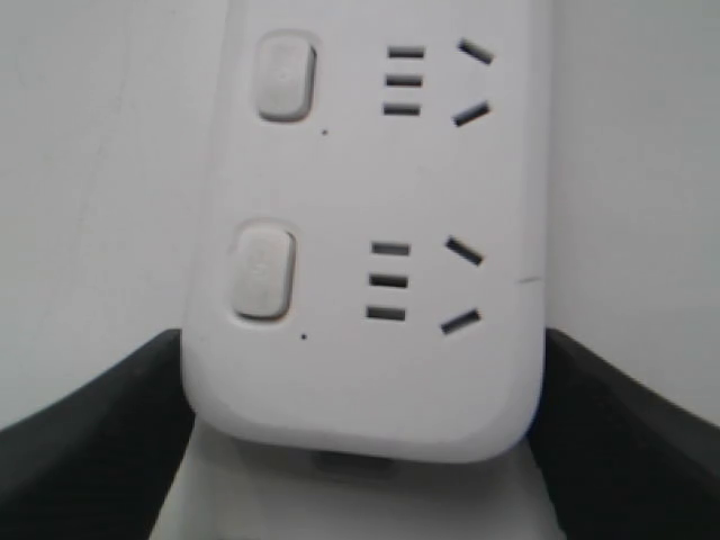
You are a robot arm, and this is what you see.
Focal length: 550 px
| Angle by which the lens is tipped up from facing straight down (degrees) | 11° |
